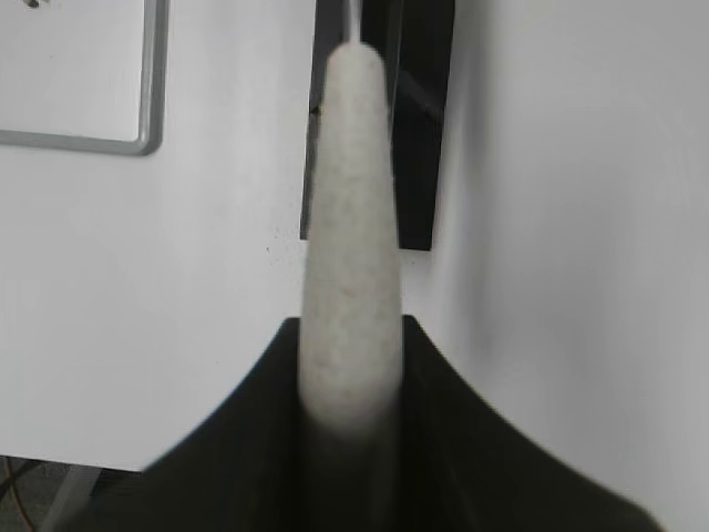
Input: Work out whether point (x=540, y=313) or point (x=439, y=407) is the more distant one.
a: point (x=439, y=407)
b: point (x=540, y=313)
Output: b: point (x=540, y=313)
Input: Tell me the distance from the viewpoint to point (x=371, y=327).
a: 8 cm
b: 4 cm
Output: a: 8 cm
Input: Estimate depth: point (x=592, y=118).
a: 9 cm
b: 58 cm
c: 31 cm
d: 17 cm
Output: c: 31 cm
Input: What's the depth to point (x=503, y=113)?
a: 20 cm
b: 78 cm
c: 50 cm
d: 32 cm
Output: d: 32 cm
